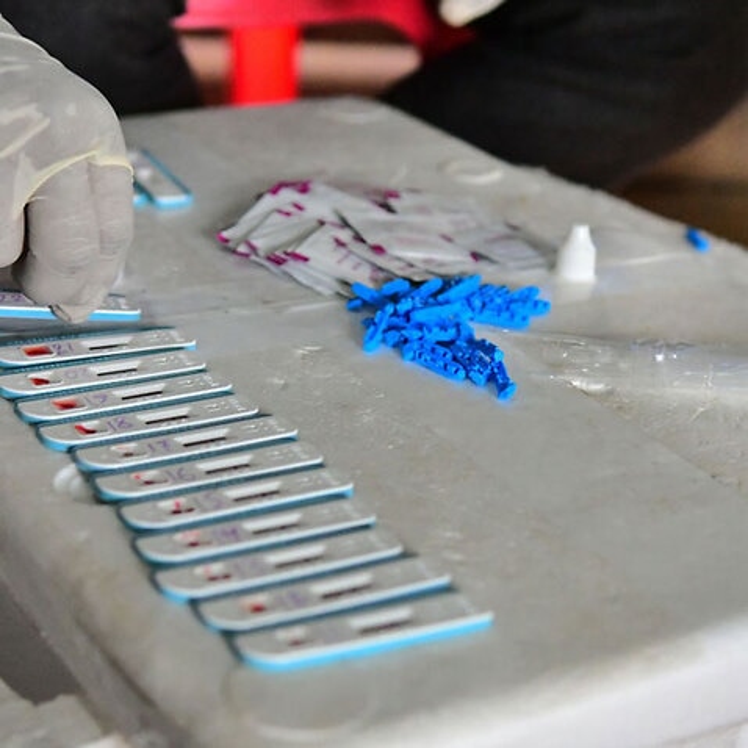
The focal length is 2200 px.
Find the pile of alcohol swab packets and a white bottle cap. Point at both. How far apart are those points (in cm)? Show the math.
Pile of alcohol swab packets: at (371, 237), depth: about 126.4 cm
White bottle cap: at (576, 257), depth: about 125.0 cm
Offset across the image: about 11.7 cm
Depth offset = 126.4 - 125.0 = 1.4 cm
Distance = sqrt(offset across the image^2 + depth offset^2) = sqrt(11.7^2 + 1.4^2) = 11.8 cm
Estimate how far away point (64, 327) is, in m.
1.140
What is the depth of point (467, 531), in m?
0.984
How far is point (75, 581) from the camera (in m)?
0.946
